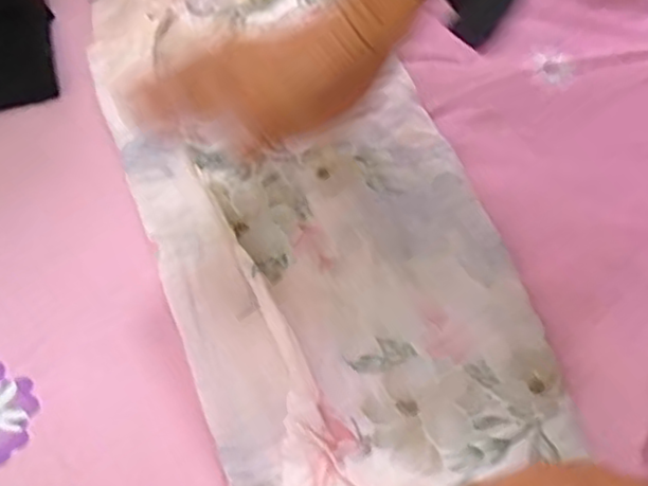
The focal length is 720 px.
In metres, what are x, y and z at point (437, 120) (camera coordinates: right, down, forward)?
(0.081, -0.088, 0.510)

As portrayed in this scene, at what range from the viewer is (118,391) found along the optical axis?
17.84 inches

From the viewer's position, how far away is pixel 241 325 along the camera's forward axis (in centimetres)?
46.6

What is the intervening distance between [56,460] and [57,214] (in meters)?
0.163

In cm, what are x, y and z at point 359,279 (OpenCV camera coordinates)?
(2.3, 2.2, 47.0)

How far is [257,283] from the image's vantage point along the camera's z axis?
1.512 feet

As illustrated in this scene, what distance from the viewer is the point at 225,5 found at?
529 millimetres

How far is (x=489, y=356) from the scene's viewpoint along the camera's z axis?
44.3 cm

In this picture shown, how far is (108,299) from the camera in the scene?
477 millimetres

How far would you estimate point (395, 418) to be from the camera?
1.432 feet

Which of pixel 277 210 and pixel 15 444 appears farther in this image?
pixel 277 210

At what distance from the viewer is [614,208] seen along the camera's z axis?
496 millimetres

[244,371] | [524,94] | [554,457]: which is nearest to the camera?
[554,457]

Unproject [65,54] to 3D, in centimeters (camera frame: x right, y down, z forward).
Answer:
(-19.3, -14.1, 52.8)

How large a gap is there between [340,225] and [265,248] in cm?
5.2

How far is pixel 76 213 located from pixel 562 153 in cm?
34.3

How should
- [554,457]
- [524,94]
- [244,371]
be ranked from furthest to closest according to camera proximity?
1. [524,94]
2. [244,371]
3. [554,457]

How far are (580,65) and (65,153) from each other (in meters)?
0.387

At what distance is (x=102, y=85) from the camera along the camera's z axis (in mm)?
508

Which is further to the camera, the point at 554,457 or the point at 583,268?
the point at 583,268

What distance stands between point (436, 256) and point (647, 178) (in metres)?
0.168

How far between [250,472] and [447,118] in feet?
0.882

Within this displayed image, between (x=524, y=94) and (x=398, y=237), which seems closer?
(x=398, y=237)
